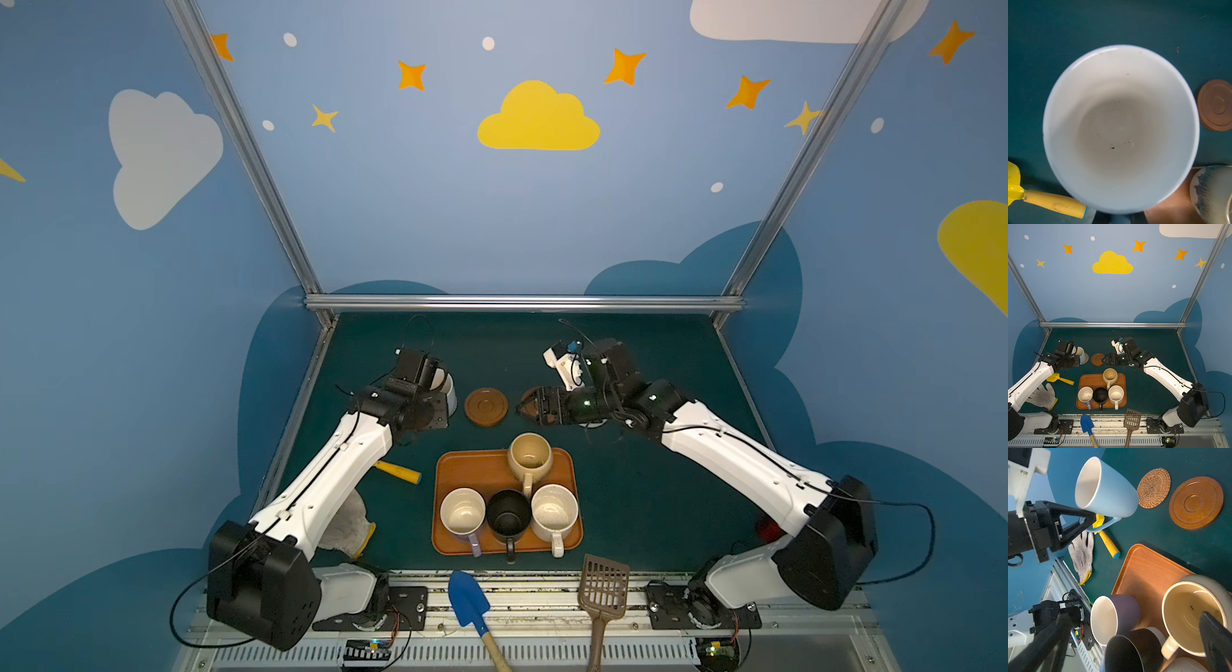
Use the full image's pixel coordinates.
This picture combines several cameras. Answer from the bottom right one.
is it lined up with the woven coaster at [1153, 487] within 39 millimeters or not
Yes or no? No.
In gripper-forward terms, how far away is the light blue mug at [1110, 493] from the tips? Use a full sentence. The light blue mug at [1110, 493] lies ahead of the gripper tips, along the gripper axis, by 168 millimeters.
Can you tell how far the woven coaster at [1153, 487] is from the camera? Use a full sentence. The woven coaster at [1153, 487] has a depth from the camera of 381 millimeters.
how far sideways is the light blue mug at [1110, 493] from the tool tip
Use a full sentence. Compared with the fingertips, the light blue mug at [1110, 493] sits off to the side by 30 millimeters to the left.
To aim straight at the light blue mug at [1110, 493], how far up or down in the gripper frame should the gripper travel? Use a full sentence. In the gripper's frame, the light blue mug at [1110, 493] sits relative to its pointing line, up or down, at 51 millimeters up.
